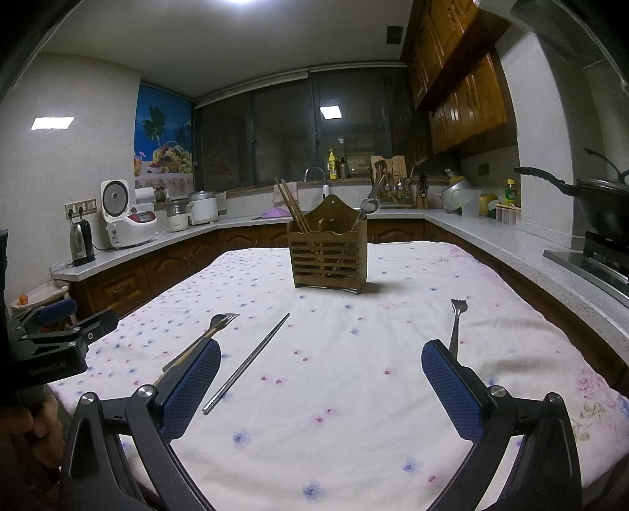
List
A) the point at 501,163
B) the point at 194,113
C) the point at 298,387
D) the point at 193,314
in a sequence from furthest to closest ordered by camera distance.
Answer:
the point at 194,113 → the point at 501,163 → the point at 193,314 → the point at 298,387

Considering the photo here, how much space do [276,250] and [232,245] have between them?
0.975 metres

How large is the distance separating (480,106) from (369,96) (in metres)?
1.315

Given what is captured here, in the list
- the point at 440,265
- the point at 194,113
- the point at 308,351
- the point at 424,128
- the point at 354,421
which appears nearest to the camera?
the point at 354,421

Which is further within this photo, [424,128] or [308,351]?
[424,128]

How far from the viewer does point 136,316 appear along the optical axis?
0.391 m

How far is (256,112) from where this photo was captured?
6.602 feet

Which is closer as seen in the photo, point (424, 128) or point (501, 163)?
point (501, 163)

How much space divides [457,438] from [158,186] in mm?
2407

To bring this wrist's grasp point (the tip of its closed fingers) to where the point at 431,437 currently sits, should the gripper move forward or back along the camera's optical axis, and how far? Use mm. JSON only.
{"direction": "forward", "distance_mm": 19}

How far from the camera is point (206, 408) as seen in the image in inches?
7.64

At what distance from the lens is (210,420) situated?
18.1 centimetres

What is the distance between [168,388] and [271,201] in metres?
2.145

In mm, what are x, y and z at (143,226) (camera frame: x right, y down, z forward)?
(-972, -243, 1068)

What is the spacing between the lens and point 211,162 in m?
2.218

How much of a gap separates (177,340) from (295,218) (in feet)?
1.046

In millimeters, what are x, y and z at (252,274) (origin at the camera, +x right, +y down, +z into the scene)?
(-170, 12, 601)

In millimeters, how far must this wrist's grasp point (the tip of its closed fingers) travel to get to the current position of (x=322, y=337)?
198

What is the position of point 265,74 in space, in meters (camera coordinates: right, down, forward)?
(-0.535, -1.941, 1.785)

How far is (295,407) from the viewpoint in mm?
203

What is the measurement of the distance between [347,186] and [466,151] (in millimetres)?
1010

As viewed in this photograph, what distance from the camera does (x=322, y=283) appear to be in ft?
1.575

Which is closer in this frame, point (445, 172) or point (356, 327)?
point (356, 327)

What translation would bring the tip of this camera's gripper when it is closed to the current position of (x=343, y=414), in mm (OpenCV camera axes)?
(21, 93, 62)

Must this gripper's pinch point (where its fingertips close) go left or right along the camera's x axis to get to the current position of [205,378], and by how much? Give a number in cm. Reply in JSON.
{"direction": "left", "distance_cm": 4.8}

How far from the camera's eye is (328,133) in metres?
1.958

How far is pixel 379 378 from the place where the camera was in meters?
0.231
